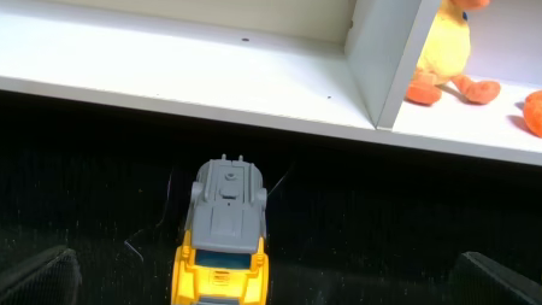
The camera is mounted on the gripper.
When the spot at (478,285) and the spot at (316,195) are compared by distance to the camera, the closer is the spot at (478,285).
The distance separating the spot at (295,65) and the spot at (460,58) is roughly 0.148 m.
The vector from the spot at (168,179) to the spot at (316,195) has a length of 0.138 m.
